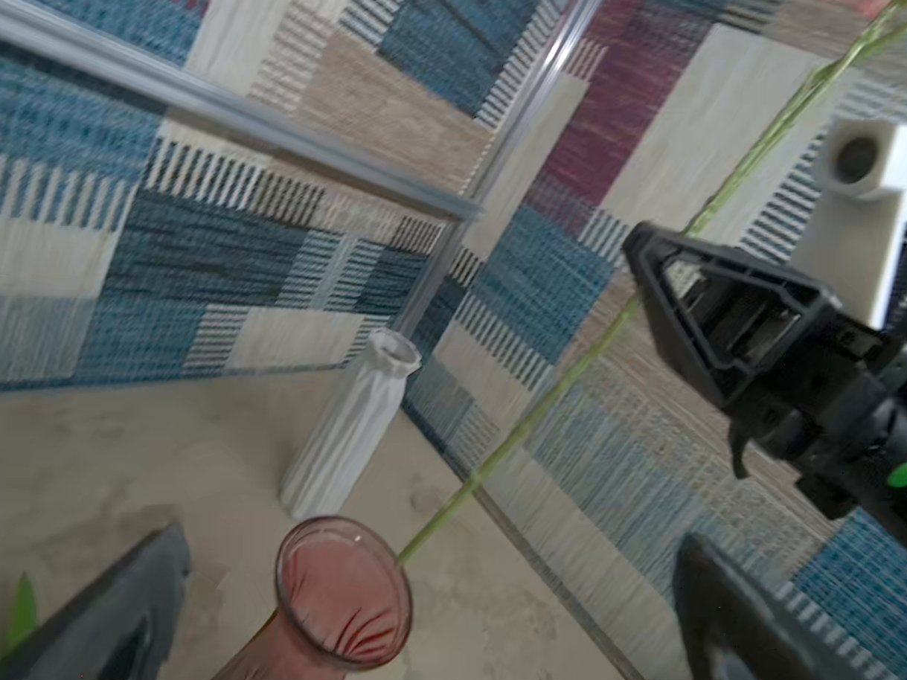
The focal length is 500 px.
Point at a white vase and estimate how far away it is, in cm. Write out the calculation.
Position in the image: (321, 475)
Opposite edges: (323, 412), (378, 444)
Apparent size = √((378 - 323)² + (444 - 412)²) = 64 px
Physical size ≈ 7.4 cm
Distance from the camera = focal length × physical size / apparent size = 500 × 7.4 / 64 = 57.8 cm
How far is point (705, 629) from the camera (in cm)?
8.5
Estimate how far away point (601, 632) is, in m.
0.769
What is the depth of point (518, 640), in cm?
65.8
